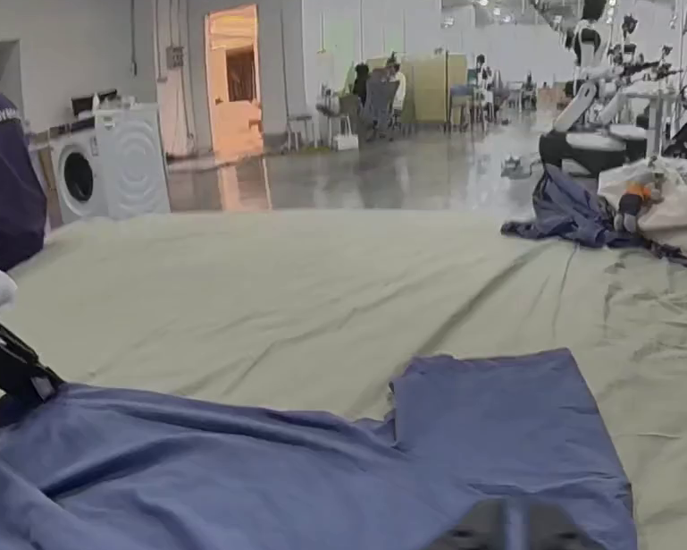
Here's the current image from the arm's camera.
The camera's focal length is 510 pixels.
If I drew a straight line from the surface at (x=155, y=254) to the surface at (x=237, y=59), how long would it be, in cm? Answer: 749.2
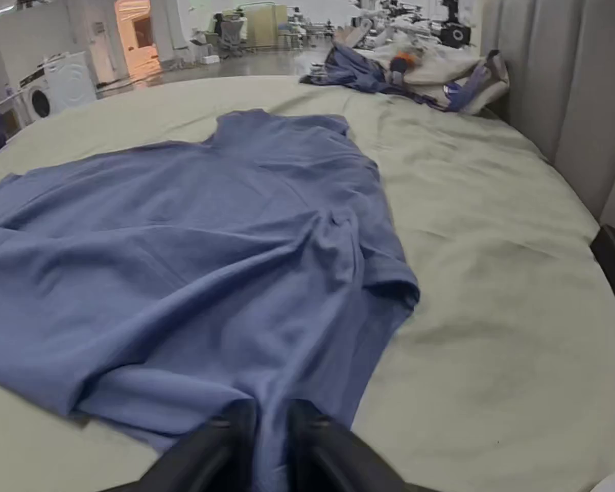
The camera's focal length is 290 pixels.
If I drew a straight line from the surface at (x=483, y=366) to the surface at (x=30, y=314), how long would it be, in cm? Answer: 29.0
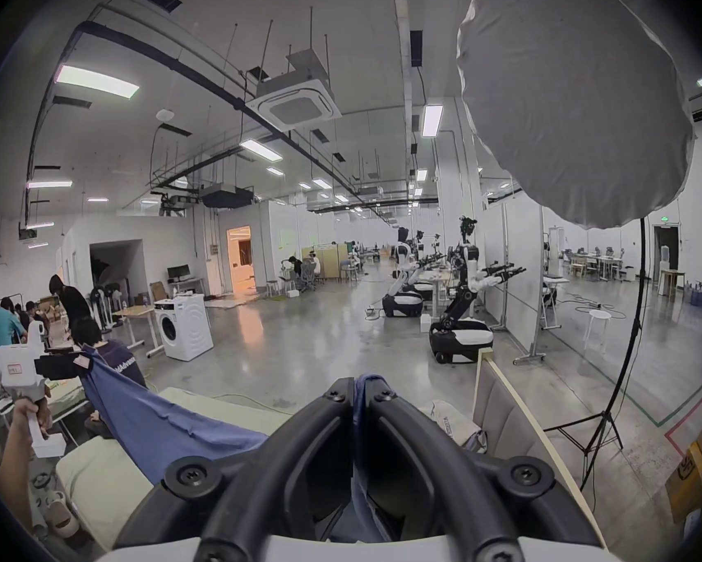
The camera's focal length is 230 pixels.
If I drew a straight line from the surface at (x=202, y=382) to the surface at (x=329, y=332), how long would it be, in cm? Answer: 207.4
